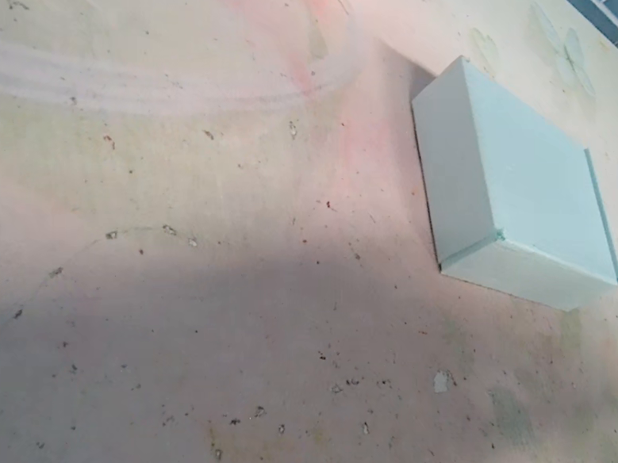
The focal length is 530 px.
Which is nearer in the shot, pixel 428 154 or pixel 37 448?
pixel 37 448

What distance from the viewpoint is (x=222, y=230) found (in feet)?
0.727

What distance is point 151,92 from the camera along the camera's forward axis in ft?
0.754

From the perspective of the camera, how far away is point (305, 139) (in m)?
0.275

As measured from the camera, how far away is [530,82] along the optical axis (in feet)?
1.629

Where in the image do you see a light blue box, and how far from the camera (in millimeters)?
[518, 204], 299 millimeters

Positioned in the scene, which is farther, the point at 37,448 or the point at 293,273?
the point at 293,273

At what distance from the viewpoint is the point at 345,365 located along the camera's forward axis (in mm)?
230

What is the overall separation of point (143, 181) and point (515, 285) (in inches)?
9.08

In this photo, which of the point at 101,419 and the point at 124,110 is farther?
the point at 124,110

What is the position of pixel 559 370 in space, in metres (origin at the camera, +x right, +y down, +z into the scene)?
(0.174, 0.090, 0.344)

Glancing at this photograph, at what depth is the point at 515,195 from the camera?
11.79 inches

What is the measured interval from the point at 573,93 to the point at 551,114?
0.261 feet

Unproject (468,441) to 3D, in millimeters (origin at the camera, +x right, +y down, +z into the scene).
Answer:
(84, 103, 259)

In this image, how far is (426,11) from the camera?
0.411 m

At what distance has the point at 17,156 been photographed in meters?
0.187

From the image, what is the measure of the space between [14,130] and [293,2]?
0.561ft
